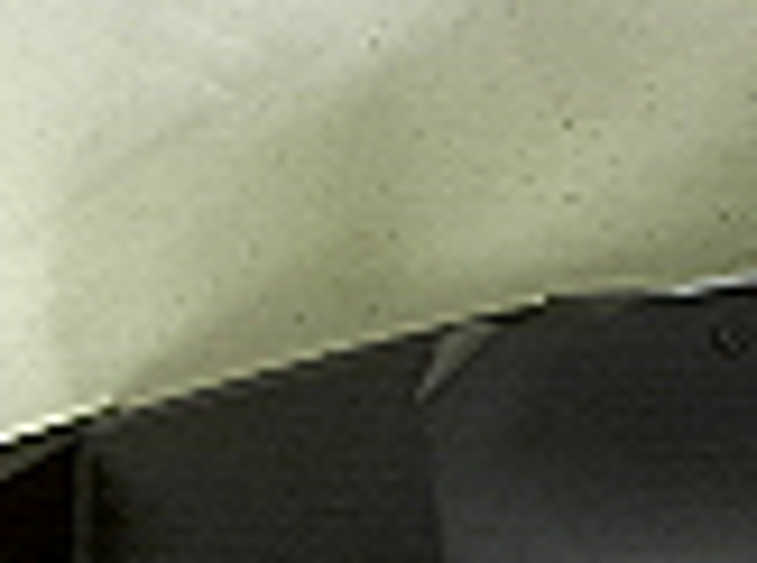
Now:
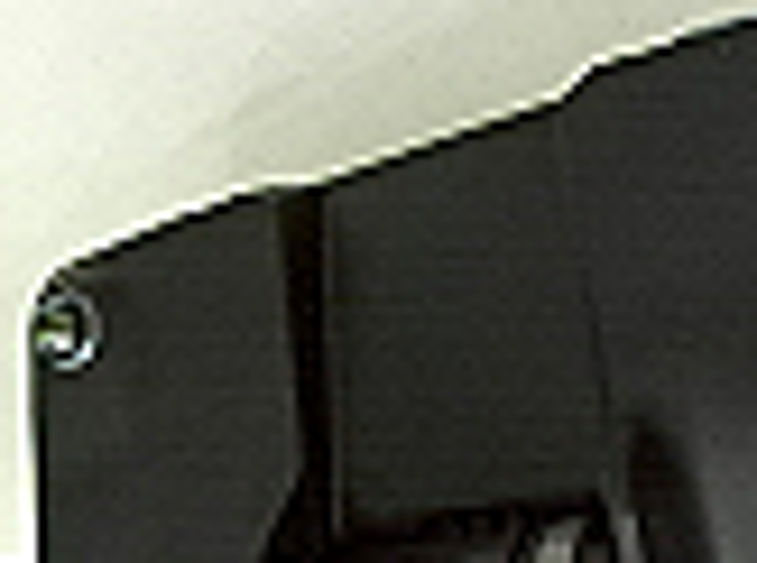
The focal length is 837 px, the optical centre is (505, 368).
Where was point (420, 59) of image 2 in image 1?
[294, 157]
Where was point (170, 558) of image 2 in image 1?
out of view
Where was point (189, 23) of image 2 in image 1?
out of view
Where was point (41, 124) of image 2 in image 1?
out of view
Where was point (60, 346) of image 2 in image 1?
out of view
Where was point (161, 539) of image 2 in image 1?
out of view
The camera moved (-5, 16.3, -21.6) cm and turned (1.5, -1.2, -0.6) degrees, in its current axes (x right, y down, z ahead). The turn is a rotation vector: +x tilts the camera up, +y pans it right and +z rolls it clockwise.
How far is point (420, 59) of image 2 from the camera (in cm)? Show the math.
Same point in image 1: (294, 157)
Lens distortion: small
With the camera's turn undone = (294, 157) rotated by (-1.5, 1.2, 0.6) degrees = (316, 179)
Disparity in y = 179 - 59 = 120 px
Pixels from centre = 179 - 368 = -189 px
Depth = (focal length · move down - pixels from centre · move ahead) / disparity = (837 · 16.3 - (-189) · (-21.6)) / 120 = (13643.1 - 4082.4) / 120 = 9560.7 / 120 = 79.7 cm
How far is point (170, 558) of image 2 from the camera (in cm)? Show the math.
Same point in image 1: out of view, so can't triangulate
Estimated depth ≈ 52.7 cm
